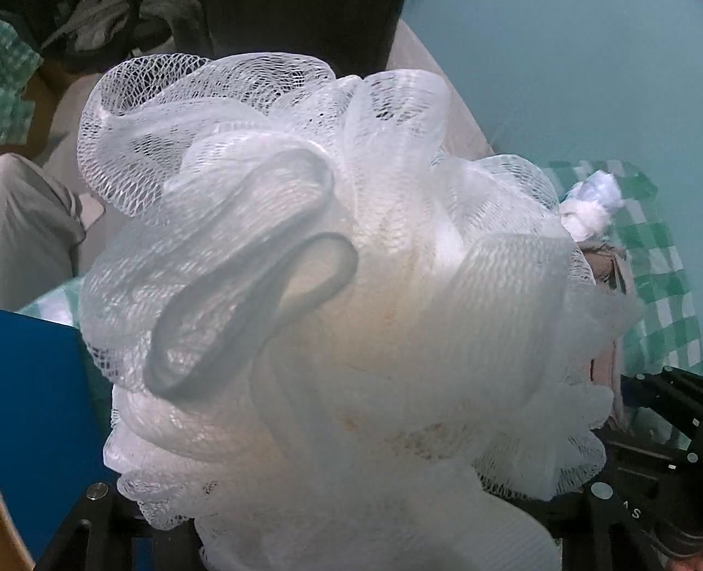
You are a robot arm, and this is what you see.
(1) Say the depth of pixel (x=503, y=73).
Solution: approximately 702 millimetres
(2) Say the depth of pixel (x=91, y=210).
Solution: approximately 825 millimetres
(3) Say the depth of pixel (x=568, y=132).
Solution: approximately 590 millimetres
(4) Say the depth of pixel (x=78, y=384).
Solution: approximately 164 millimetres
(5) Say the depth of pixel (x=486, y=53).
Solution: approximately 726 millimetres
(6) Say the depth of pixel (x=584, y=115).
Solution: approximately 527 millimetres
